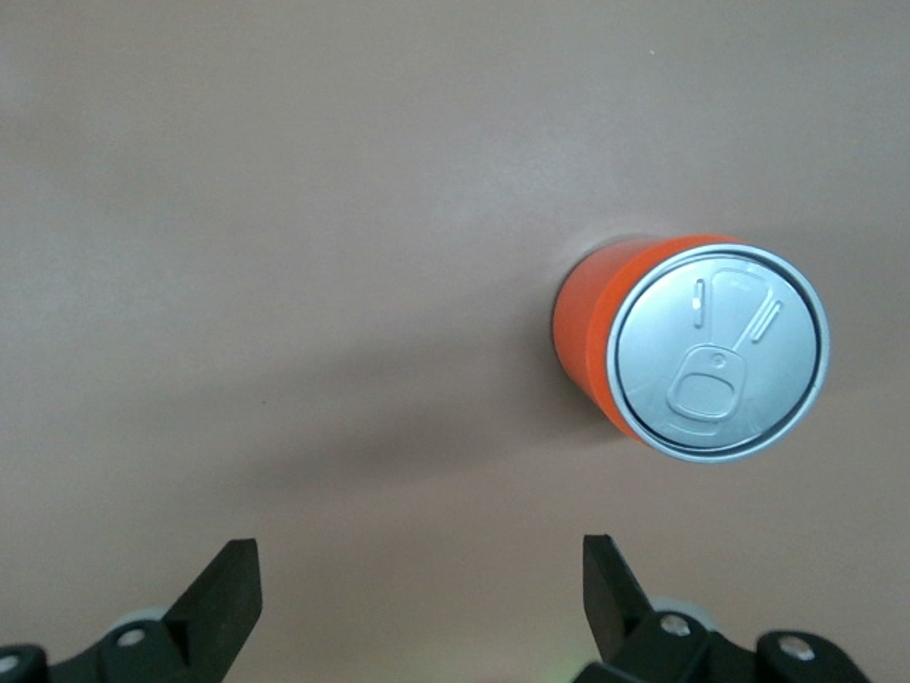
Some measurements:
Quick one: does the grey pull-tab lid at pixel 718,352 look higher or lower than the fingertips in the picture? higher
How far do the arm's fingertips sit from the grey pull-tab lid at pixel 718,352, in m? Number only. 0.321
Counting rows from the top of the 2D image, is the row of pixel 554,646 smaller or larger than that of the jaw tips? larger
